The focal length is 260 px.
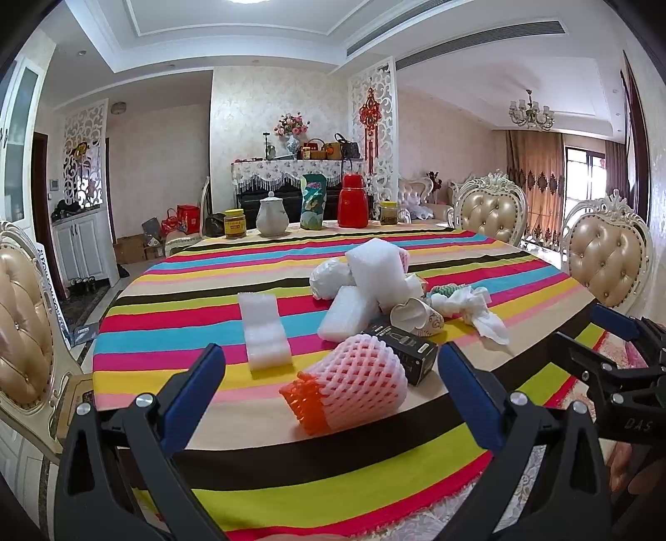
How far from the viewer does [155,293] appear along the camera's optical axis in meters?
0.468

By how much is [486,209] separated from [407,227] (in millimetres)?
649

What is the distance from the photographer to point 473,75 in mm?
2351

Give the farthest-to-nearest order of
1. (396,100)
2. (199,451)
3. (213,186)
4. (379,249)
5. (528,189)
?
1. (528,189)
2. (213,186)
3. (396,100)
4. (379,249)
5. (199,451)

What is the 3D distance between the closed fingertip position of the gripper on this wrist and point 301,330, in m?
0.246

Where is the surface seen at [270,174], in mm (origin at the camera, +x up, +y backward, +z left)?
(1052, -2514, 655)

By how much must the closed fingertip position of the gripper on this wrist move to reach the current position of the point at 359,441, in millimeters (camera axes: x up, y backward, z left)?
(-112, -59, -24)

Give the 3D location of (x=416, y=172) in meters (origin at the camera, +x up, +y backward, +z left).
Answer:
(1.619, -3.712, -1.330)

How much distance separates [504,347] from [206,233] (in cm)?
288.0

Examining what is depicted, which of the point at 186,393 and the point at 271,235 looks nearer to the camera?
the point at 186,393

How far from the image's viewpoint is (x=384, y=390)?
0.188 meters

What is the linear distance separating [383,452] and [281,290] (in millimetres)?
371

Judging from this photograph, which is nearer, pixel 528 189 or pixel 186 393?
pixel 186 393

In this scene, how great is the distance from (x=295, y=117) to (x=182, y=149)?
71.17 inches

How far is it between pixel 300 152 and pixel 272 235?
2.158 meters

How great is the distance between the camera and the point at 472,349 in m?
0.307

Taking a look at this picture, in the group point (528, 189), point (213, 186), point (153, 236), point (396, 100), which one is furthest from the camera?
point (528, 189)

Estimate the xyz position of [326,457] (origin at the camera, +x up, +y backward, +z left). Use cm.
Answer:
(-15.3, -17.4, 0.5)

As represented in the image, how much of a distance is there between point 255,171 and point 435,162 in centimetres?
301.4

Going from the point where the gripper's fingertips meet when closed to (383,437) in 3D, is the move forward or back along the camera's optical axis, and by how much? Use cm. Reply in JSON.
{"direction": "forward", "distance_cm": 6.2}

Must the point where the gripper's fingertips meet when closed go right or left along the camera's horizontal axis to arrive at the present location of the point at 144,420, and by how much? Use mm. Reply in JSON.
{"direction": "left", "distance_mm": 58}

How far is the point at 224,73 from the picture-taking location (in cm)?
212.6

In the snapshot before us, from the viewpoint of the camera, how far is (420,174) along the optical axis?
147.66 inches

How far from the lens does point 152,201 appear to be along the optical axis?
3.033 m

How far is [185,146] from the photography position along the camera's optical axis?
9.676ft

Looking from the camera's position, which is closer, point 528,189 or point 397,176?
point 397,176

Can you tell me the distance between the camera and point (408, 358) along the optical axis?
25.2 cm
